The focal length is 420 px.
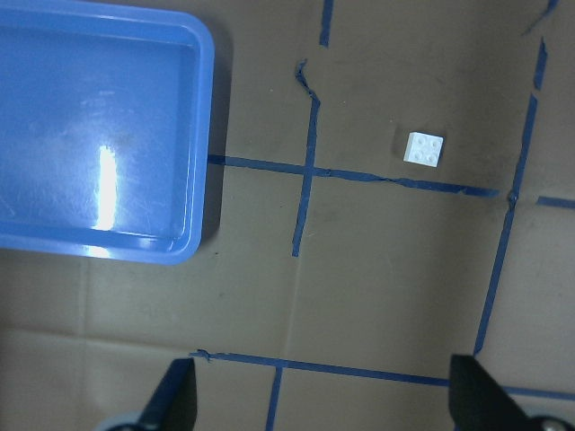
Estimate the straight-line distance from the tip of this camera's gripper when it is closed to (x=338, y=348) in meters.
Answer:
0.367

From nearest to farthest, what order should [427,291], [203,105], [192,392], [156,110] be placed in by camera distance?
[192,392], [203,105], [156,110], [427,291]

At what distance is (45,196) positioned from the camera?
47.5 cm

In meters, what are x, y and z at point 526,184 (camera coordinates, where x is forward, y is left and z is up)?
(0.472, -0.266, 0.032)

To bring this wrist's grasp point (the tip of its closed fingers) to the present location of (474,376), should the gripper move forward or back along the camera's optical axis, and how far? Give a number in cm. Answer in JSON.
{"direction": "back", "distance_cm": 3.2}

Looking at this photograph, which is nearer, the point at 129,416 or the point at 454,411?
the point at 454,411

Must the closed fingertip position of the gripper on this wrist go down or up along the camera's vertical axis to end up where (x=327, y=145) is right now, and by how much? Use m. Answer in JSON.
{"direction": "up", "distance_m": 0.136}

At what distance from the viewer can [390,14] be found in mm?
440

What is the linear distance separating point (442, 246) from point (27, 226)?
48.2 centimetres

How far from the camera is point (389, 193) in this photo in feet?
1.556

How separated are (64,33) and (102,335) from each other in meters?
0.348

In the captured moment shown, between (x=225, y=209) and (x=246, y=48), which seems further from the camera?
(x=225, y=209)

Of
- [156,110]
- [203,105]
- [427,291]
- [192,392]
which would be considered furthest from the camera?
[427,291]

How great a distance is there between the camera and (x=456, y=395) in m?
0.139

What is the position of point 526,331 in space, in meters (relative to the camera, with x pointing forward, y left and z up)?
(0.504, -0.284, -0.145)

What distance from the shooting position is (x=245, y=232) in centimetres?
48.2

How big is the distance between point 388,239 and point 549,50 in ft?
0.877

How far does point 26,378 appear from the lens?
20.35 inches

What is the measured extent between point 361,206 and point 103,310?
33.2 centimetres

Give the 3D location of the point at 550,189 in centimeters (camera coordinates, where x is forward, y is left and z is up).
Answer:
(47.4, -29.4, 2.6)

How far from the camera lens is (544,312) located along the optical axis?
500 mm

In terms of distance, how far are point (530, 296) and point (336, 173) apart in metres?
0.278

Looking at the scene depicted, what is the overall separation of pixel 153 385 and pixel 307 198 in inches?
11.96

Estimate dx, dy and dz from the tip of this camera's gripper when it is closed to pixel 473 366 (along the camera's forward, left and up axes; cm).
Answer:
(-2.7, -4.7, 1.0)

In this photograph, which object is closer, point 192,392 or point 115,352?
point 192,392

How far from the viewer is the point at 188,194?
471 mm

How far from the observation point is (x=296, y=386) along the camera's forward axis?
1.696 feet
